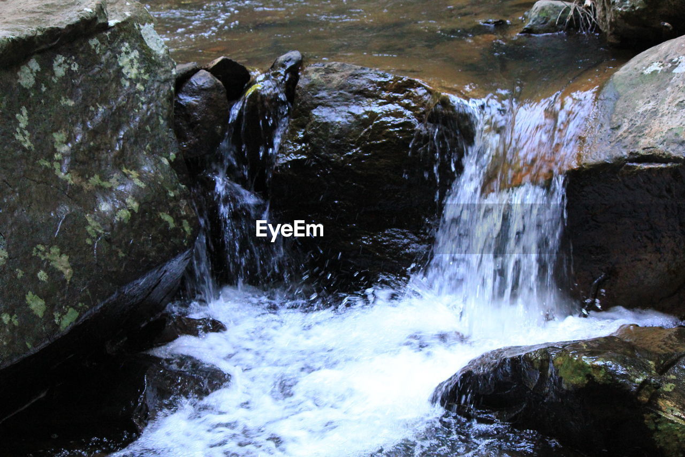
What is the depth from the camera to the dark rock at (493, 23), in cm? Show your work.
Edge pixels: (479, 22), (510, 22)
Actual size across the line of sight ≈ 35.7 cm
Size in pixels = 510 - 479 = 31 px
Focal length ≈ 560 px
Depth = focal length * actual size / size in pixels = 560 * 35.7 / 31 = 644.9 cm
